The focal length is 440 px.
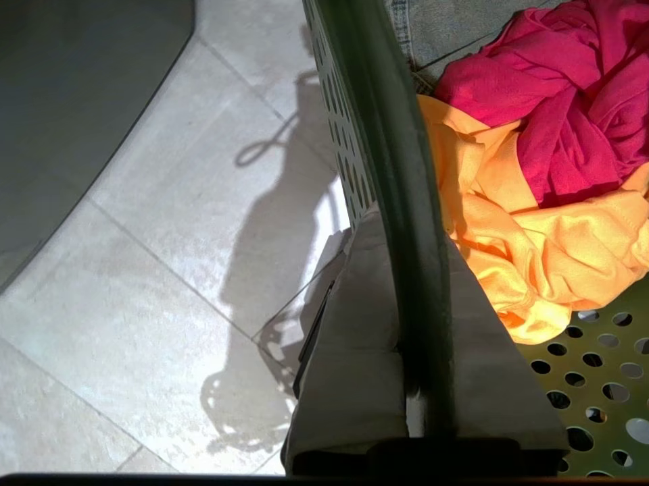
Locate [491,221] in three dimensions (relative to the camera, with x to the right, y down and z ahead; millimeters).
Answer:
(101, -14, 261)

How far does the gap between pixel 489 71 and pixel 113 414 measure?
553 mm

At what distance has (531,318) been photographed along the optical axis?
0.276 meters

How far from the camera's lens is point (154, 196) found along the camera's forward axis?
0.518 m

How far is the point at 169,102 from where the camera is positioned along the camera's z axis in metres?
0.507

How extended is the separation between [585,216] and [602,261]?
0.101ft

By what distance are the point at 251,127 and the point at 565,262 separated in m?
0.370

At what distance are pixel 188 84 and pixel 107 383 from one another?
368mm

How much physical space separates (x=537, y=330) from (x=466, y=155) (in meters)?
0.123

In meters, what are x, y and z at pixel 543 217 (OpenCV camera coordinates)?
(0.133, -0.016, 0.259)

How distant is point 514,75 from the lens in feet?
0.851

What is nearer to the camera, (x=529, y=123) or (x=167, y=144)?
(x=529, y=123)

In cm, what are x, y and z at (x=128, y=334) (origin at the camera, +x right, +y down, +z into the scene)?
(-23.2, 10.8, 53.7)

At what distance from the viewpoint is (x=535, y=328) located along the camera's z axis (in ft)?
0.904

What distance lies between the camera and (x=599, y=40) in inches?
9.71

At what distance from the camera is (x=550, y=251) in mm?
264

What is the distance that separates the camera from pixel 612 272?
0.259 metres

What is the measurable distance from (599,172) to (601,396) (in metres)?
0.136

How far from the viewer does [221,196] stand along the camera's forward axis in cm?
52.2

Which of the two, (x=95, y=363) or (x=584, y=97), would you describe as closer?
(x=584, y=97)
